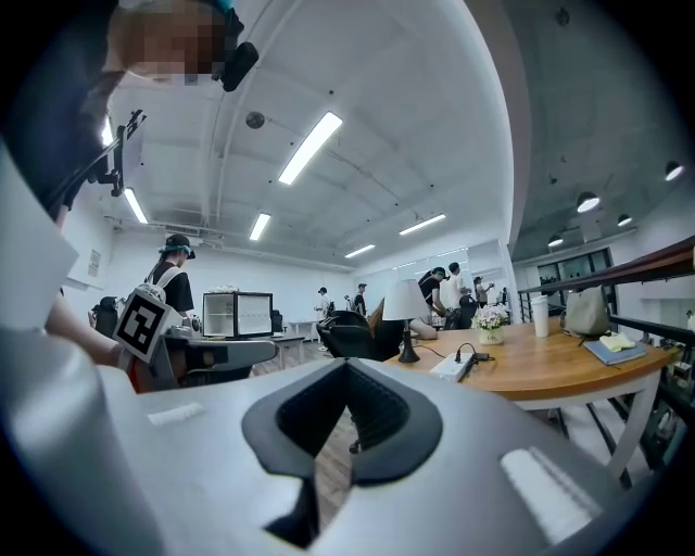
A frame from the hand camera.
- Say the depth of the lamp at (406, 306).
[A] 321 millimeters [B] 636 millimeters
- B
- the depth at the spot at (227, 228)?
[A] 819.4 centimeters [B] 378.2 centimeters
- B
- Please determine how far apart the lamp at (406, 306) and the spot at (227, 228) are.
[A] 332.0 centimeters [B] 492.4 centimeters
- B
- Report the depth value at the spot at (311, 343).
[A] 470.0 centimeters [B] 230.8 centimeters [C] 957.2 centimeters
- A
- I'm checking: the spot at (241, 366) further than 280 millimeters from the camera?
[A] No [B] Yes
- A
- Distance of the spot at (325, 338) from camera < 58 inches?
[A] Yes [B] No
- A
